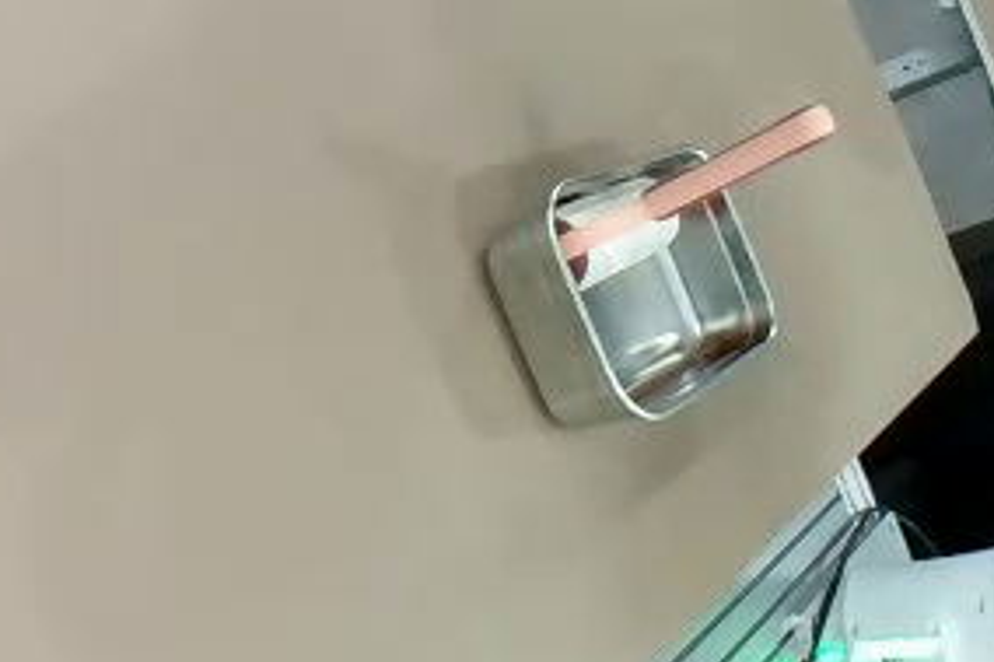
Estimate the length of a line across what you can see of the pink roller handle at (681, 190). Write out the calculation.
Physical size ~ 14.8 cm
Opposite edges: (560, 251), (829, 117)
Size in the image = sqrt((829 - 560)**2 + (251 - 117)**2) = 301 px
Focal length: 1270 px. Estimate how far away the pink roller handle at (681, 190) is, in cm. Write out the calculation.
Distance from the camera = focal length * physical size / size in the image = 1270 * 14.8 / 301 = 62.4 cm
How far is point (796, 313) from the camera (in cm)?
89.8
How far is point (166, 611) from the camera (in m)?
0.45
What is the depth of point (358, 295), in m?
0.57
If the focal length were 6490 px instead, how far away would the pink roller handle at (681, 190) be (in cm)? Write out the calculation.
Distance from the camera = focal length * physical size / size in the image = 6490 * 14.8 / 301 = 319.1 cm
